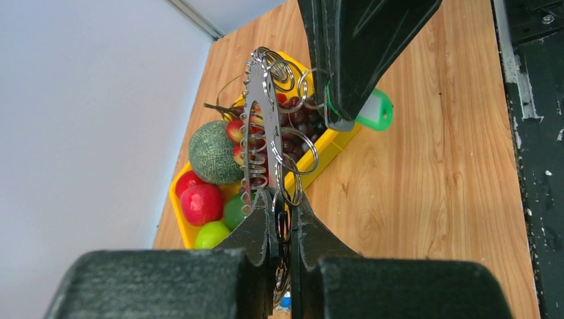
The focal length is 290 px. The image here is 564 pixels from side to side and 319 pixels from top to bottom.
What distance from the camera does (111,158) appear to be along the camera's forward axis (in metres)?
0.662

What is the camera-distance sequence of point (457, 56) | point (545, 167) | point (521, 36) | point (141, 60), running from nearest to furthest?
point (545, 167) < point (521, 36) < point (457, 56) < point (141, 60)

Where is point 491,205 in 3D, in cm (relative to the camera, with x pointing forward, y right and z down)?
(30.6, 21.9, 4.6)

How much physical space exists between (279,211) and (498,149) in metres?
0.320

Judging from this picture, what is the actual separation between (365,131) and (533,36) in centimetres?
22.4

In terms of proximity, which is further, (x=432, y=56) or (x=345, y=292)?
(x=432, y=56)

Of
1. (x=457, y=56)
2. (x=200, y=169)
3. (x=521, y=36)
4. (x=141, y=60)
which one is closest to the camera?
(x=521, y=36)

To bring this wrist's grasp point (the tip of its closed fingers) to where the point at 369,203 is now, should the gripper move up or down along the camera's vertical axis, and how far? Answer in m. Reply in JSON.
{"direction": "down", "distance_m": 0.039}

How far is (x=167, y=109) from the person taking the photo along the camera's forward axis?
78.6 centimetres

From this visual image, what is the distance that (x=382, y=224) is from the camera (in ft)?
1.213

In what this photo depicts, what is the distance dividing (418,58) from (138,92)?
0.650 metres

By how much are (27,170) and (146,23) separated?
0.464 meters

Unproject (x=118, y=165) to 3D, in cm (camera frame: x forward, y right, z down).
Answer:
(67.3, -39.7, 0.8)

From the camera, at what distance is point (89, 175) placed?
2.046 feet

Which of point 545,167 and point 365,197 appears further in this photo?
point 365,197

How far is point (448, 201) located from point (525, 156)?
0.291ft

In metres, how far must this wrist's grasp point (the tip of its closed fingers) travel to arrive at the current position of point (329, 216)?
0.287

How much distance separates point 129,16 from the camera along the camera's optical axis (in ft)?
2.405

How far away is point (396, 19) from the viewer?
0.465 ft

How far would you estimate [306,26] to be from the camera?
0.456 ft

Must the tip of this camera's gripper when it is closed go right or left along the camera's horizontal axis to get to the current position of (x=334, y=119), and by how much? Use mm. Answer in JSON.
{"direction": "right", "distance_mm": 25}

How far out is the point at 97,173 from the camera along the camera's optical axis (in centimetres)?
63.6

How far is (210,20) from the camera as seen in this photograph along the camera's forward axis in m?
0.893

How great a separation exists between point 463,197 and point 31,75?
0.779m

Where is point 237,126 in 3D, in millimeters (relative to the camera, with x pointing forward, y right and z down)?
(453, -78, -56)

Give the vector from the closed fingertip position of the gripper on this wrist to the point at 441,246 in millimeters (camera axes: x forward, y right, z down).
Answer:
(172, 175, 77)
